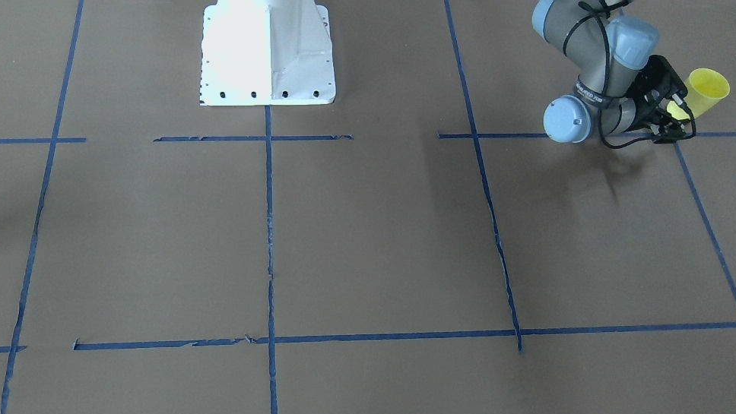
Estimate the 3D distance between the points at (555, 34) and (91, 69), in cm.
85.7
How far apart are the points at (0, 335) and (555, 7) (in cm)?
103.8
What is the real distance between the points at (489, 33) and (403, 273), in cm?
61.7
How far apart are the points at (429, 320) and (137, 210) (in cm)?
53.5
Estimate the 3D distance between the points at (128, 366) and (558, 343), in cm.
68.2
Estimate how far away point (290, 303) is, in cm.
86.1
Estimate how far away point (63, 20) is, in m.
1.092
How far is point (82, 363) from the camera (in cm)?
80.8
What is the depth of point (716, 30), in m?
1.187
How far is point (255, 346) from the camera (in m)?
0.837
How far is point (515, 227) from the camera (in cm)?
94.0
